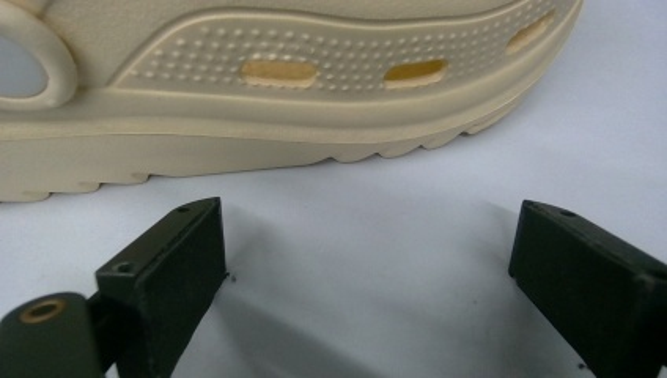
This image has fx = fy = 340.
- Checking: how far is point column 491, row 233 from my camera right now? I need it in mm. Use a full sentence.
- The distance between the lens and point column 491, row 233 is 105 millimetres.
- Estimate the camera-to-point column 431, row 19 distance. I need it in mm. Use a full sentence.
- From the lens, point column 431, row 19 is about 77 millimetres away.
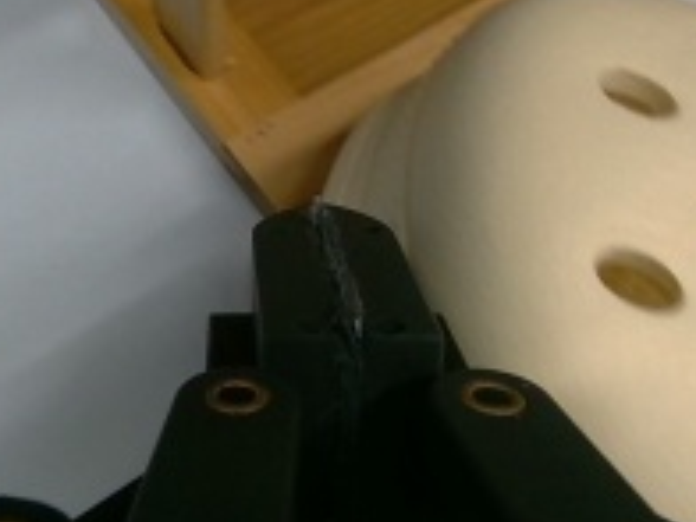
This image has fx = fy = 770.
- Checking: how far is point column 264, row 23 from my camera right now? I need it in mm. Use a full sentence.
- The distance between the lens and point column 264, row 23 is 172 millimetres.
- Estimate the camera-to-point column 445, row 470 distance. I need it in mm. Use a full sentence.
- From the lens, point column 445, row 470 is about 71 millimetres away.
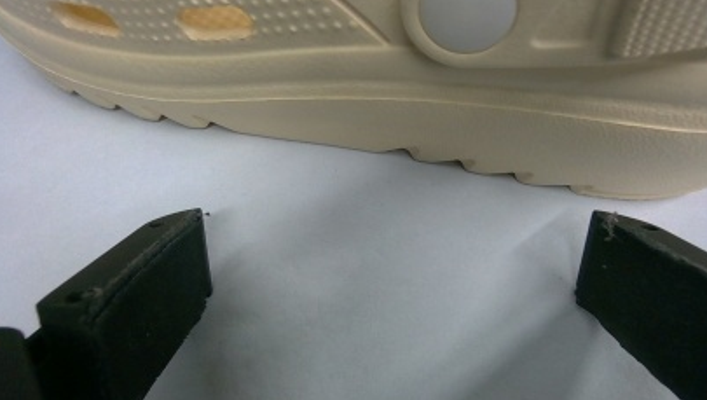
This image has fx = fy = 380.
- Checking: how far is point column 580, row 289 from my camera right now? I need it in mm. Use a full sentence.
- The distance between the lens and point column 580, row 289 is 88 millimetres.
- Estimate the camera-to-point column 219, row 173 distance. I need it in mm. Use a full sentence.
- From the lens, point column 219, row 173 is about 120 millimetres away.
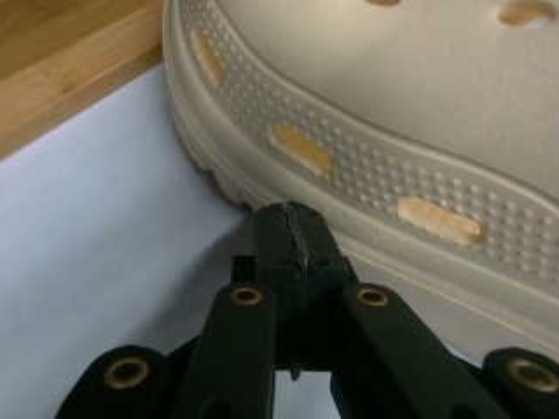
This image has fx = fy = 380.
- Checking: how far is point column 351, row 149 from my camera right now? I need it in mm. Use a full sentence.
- The distance between the lens and point column 351, row 149 is 90 millimetres.
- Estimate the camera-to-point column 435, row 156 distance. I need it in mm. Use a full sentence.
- From the lens, point column 435, row 156 is about 79 millimetres away.
